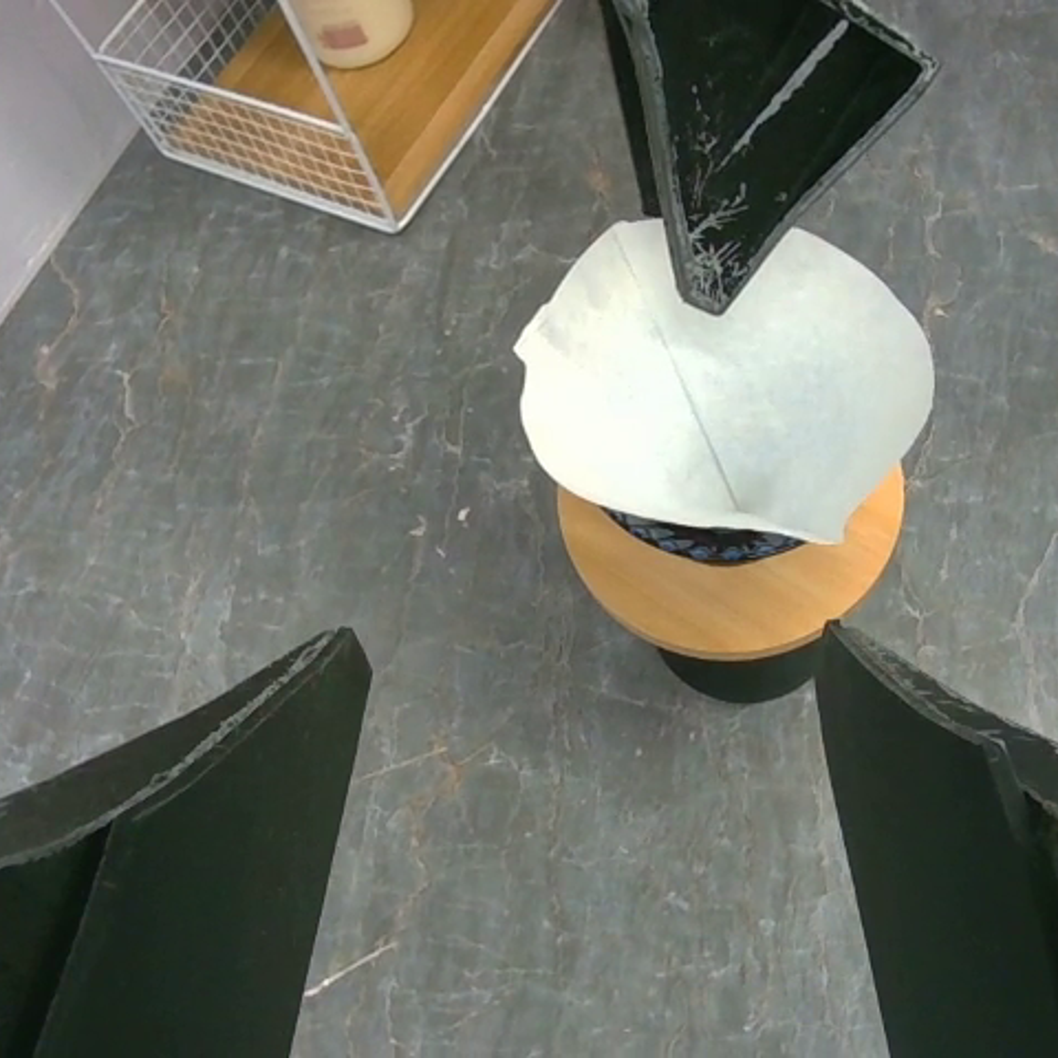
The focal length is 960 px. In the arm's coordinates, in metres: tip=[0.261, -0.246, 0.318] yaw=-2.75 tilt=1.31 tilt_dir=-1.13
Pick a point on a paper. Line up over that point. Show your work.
Paper: at (730, 419)
Where the gripper would land: (714, 855)
Error right in the picture ≈ 0.023 m
Error up in the picture ≈ 0.090 m
Picture right, in the arm's axes = (cos(yaw), sin(yaw)) = (cos(-2.75), sin(-2.75)) = (-0.924, -0.382)
Picture up, in the arm's axes = (-sin(yaw), cos(yaw)) = (0.382, -0.924)
Move = error right · picture right + error up · picture up = 0.023 · (-0.924, -0.382) + 0.090 · (0.382, -0.924) = (0.013, -0.092) m
Target = tip + move = (0.261, -0.246) + (0.013, -0.092) = (0.274, -0.338) m
Distance to move = √(0.013² + (-0.092)²) = 0.093 m
Lined up before the move (within 0.02 m)? 0.093 ≥ 0.02, so no
